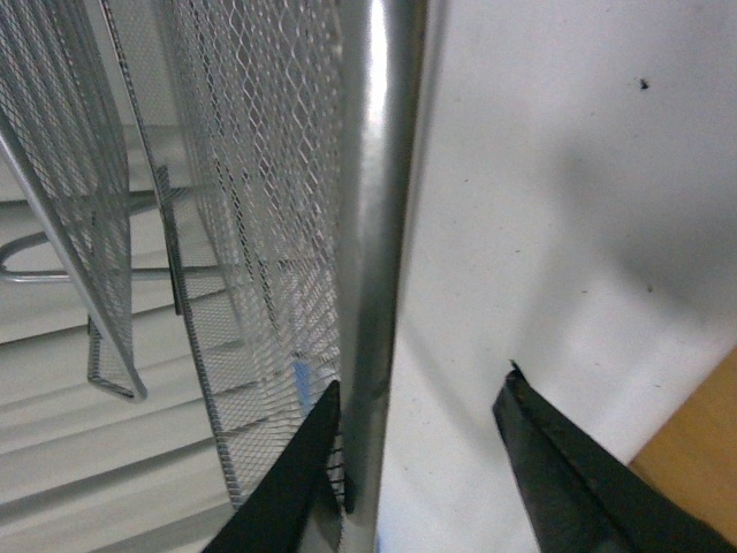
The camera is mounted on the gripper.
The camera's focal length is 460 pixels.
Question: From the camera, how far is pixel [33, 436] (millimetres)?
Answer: approximately 620 mm

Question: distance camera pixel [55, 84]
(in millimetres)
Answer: approximately 210 mm

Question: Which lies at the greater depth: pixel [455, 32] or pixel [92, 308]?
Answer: pixel [92, 308]

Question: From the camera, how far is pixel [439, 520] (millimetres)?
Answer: approximately 279 mm

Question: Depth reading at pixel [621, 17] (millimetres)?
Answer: approximately 102 mm

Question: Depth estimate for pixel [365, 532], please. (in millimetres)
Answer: approximately 93 mm

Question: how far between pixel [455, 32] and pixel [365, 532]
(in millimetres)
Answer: approximately 152 mm

